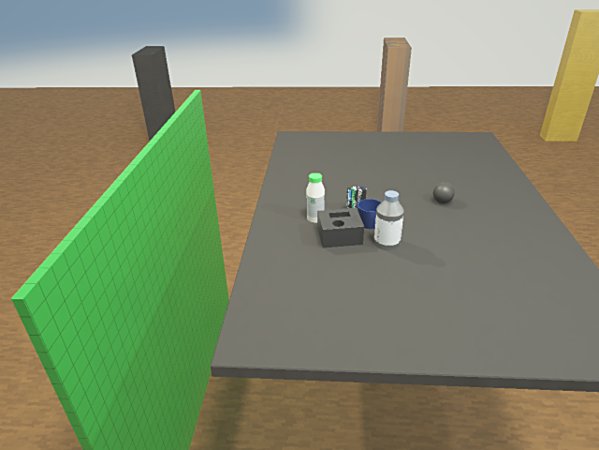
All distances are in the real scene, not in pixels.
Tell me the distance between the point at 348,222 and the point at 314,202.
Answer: Approx. 11.6 centimeters.
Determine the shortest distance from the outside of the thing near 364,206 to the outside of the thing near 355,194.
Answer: Approx. 2.3 centimeters.
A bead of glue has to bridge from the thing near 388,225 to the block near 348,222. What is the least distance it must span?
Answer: Approx. 2.7 centimeters.
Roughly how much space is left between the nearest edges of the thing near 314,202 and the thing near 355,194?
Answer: Approx. 6.6 centimeters.
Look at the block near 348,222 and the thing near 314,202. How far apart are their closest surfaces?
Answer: Approx. 2.8 centimeters.
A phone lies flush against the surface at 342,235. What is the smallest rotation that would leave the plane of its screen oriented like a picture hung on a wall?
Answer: Approx. 0°.
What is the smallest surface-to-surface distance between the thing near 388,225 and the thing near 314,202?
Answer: Approx. 15.4 centimeters.
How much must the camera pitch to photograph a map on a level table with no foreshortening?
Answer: Approx. 57°.
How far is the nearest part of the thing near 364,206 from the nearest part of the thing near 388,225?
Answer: Approx. 3.4 centimeters.
